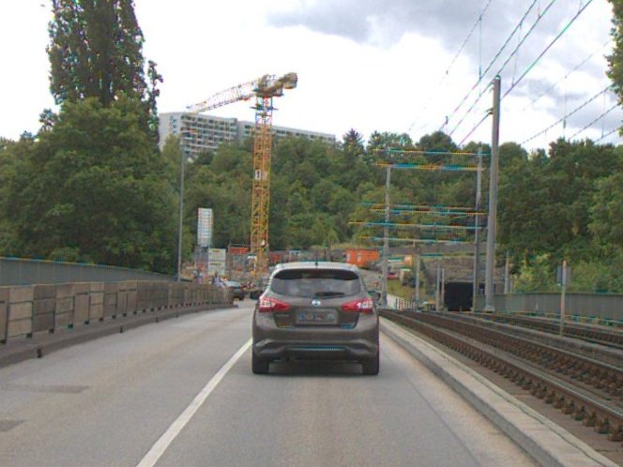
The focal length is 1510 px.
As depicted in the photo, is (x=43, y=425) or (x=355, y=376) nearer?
(x=43, y=425)

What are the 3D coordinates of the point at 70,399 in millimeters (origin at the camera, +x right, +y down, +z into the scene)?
(-2612, 1724, 16533)

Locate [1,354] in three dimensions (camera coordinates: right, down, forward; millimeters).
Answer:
(-4301, 1594, 21137)

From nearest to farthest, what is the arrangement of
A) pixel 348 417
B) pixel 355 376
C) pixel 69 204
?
pixel 348 417 < pixel 355 376 < pixel 69 204

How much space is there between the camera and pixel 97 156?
79636 millimetres

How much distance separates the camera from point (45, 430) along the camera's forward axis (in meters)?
13.3

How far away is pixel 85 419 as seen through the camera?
14.3 metres

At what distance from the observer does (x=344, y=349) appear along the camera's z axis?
65.1 ft

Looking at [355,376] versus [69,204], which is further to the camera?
[69,204]

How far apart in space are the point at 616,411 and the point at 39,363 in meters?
8.87

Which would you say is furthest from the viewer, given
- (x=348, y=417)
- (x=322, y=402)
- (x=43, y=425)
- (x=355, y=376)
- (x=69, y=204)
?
(x=69, y=204)

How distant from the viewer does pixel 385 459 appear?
38.3 feet

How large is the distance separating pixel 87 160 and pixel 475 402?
63.8m

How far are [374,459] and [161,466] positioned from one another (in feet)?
5.53

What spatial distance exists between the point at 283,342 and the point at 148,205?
59630 mm

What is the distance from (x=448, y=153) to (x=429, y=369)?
189 ft

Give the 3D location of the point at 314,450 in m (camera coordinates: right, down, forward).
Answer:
(0.03, 1.66, 12.09)

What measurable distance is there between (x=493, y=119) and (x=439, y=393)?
62.5 m

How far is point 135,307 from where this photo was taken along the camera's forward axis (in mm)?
39374

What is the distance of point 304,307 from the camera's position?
65.2 feet

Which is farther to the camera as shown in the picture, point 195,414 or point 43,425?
point 195,414

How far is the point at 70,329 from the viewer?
94.3 ft

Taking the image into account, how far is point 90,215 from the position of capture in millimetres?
78351
